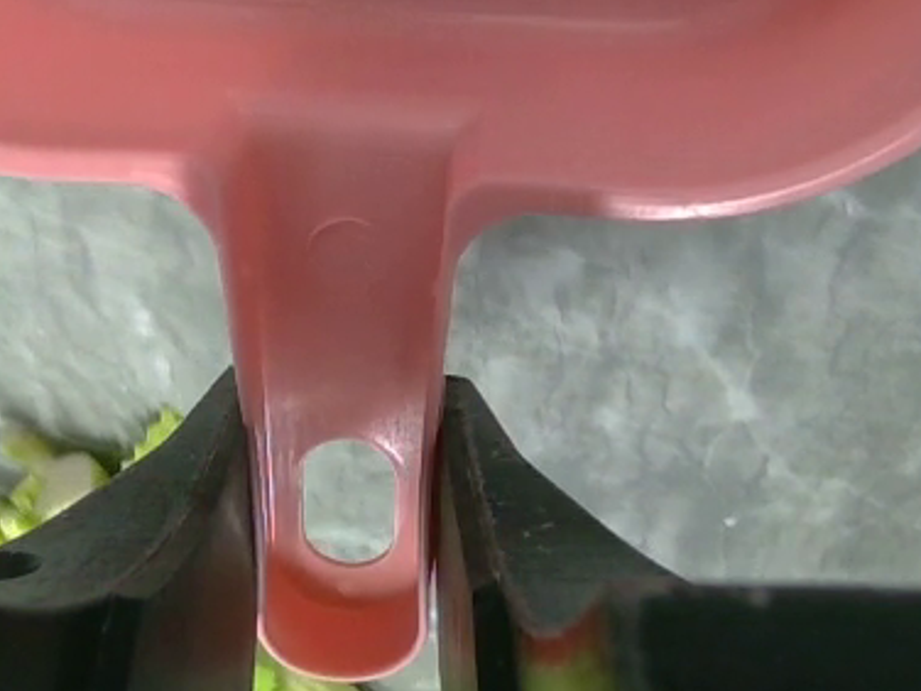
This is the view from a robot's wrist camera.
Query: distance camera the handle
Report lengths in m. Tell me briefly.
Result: The depth is 0.111m.
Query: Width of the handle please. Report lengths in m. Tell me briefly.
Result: That'd be about 0.025m.
